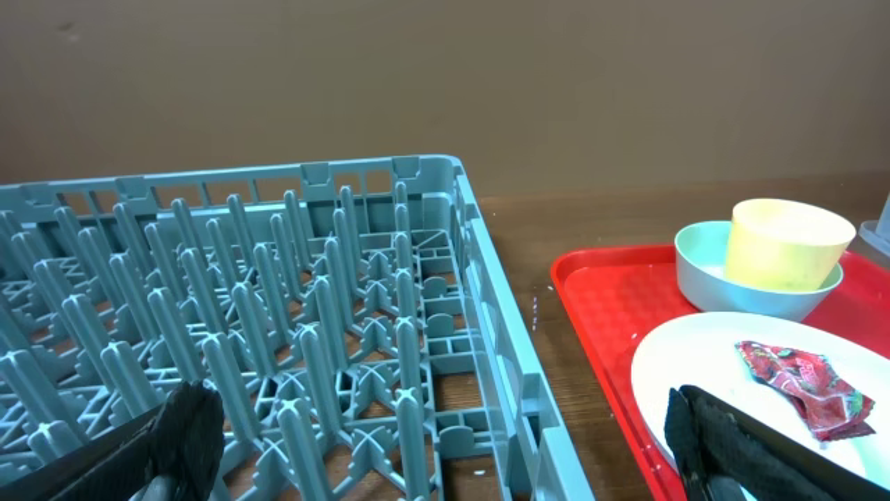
How big is the sideways gap from the hand to the red tray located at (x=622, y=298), and which way? Answer: right by 159 millimeters
Tell me which way, left or right, the TCP should go for the yellow cup. Answer: right
